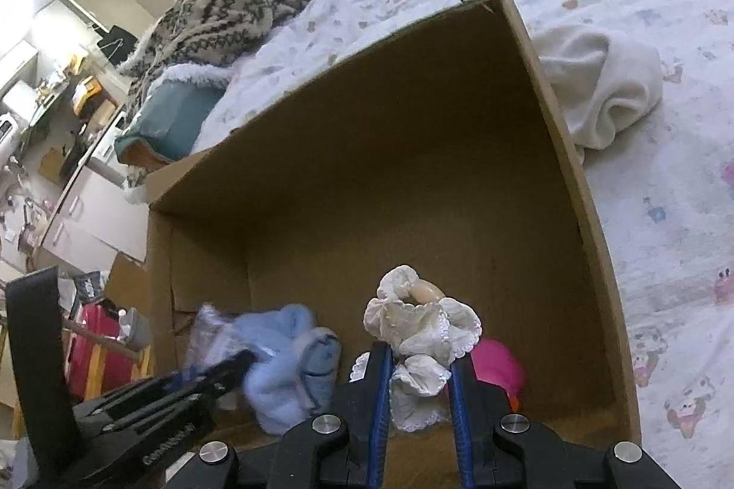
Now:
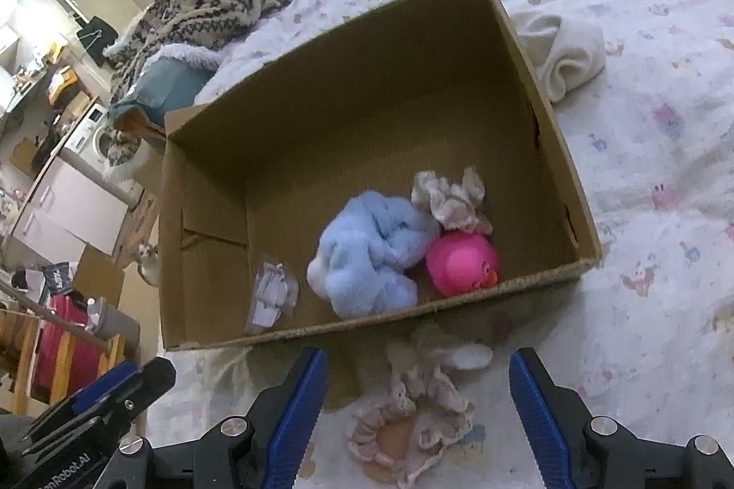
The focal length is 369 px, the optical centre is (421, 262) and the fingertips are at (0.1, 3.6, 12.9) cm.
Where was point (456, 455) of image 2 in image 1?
out of view
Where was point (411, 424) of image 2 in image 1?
out of view
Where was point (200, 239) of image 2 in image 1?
[193, 319]
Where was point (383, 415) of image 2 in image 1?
out of view
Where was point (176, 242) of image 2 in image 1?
[166, 325]
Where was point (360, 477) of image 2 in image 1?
out of view
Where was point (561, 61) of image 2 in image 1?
[611, 100]
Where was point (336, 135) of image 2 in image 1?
[340, 191]
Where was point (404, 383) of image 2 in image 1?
out of view
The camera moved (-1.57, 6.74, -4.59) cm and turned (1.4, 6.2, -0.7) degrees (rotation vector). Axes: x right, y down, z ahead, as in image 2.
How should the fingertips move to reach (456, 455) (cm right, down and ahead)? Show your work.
In image 1: out of view, so can't triangulate
Estimated depth ≈ 19.1 cm
Right of the camera ≈ 2.0 cm
Down from the camera ≈ 11.1 cm
Offset = (right, down, depth) − fingertips = (2.0, 11.1, 19.1) − (0.1, 3.6, 12.9) = (1.9, 7.5, 6.2) cm
Between the fingers? no
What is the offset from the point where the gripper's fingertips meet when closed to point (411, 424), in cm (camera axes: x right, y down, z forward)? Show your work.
In image 1: out of view, so can't triangulate
Estimated depth ≈ 20.3 cm
Right of the camera ≈ -0.6 cm
Down from the camera ≈ 9.6 cm
Offset = (right, down, depth) − fingertips = (-0.6, 9.6, 20.3) − (0.1, 3.6, 12.9) = (-0.7, 6.0, 7.4) cm
Between the fingers? no
